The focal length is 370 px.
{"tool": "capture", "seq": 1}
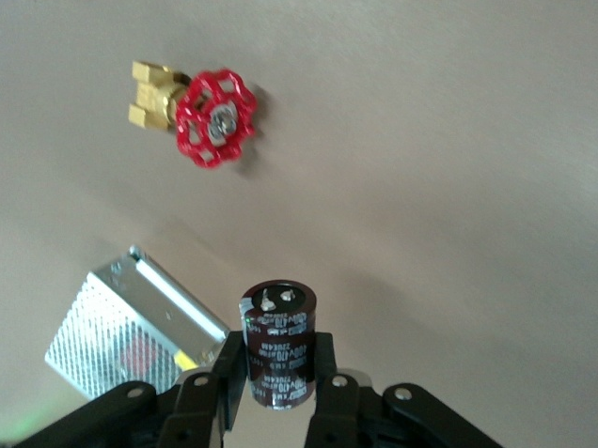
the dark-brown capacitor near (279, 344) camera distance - 14 cm
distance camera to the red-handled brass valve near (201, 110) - 18 cm
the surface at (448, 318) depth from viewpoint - 22 cm
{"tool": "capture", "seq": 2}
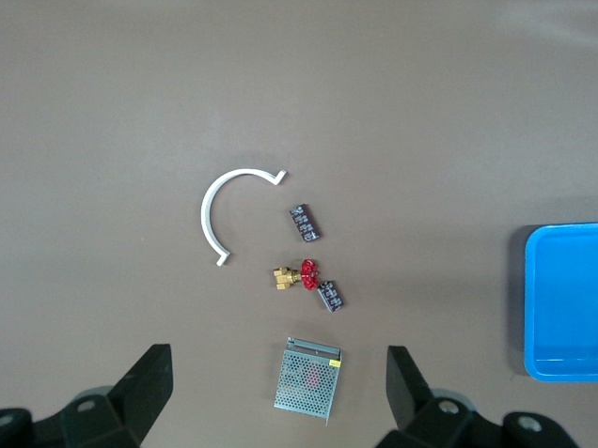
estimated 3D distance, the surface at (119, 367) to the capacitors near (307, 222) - 46 cm
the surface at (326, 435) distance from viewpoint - 67 cm
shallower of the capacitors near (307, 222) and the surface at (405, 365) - the surface at (405, 365)
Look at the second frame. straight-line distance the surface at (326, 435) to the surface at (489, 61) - 71 cm
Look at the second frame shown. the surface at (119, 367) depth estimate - 69 cm
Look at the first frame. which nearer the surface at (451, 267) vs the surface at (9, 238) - the surface at (451, 267)
